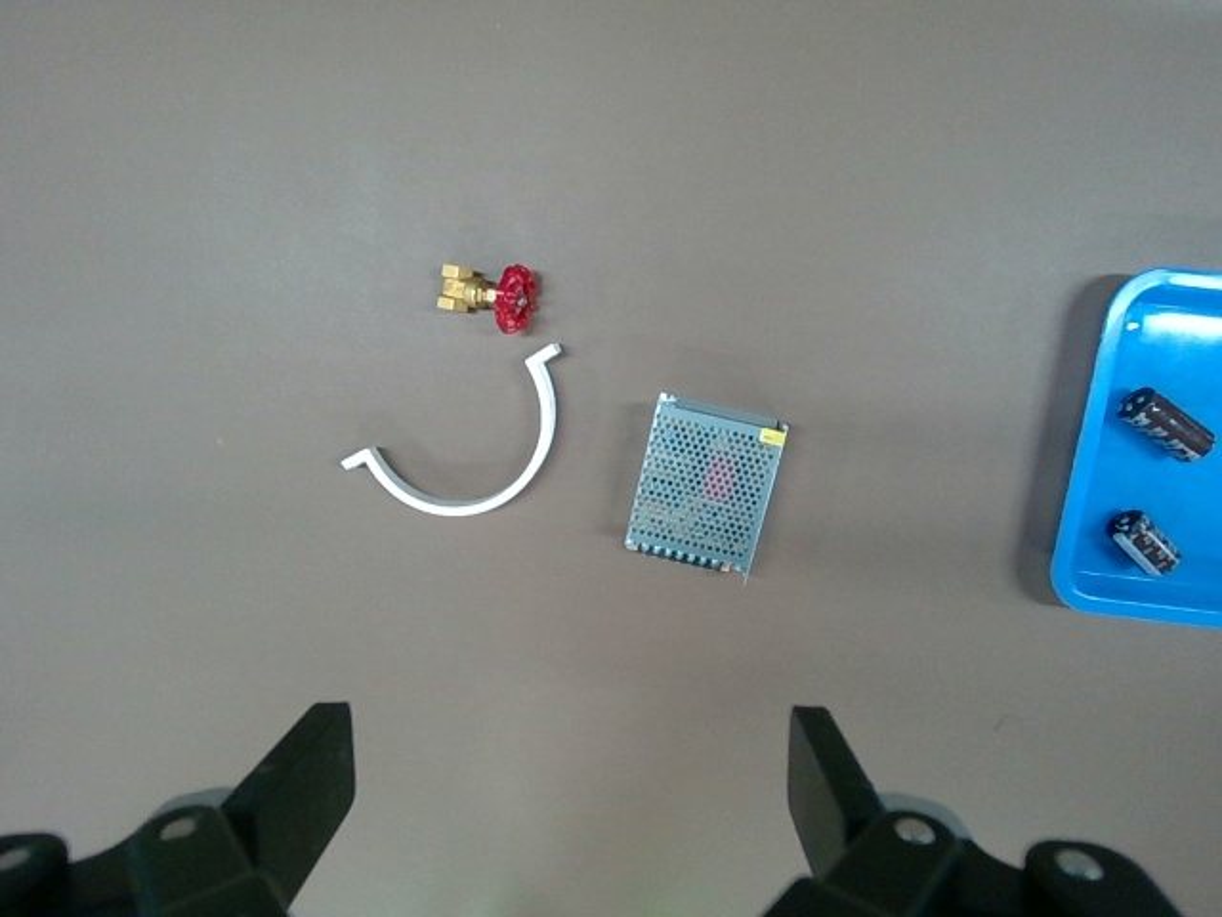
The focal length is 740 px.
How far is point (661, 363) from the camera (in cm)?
58.9
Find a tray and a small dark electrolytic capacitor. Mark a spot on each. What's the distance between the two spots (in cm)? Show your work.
Tray: at (1159, 342), depth ≈ 56.0 cm
Small dark electrolytic capacitor: at (1131, 530), depth ≈ 56.5 cm
Offset across the image ≈ 14.5 cm
Depth offset = 56.5 - 56.0 = 0.5 cm
Total distance = √(offset across the image² + depth offset²) = √(14.5² + 0.5²) = 14.5 cm
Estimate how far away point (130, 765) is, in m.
0.680
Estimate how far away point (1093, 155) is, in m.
0.543
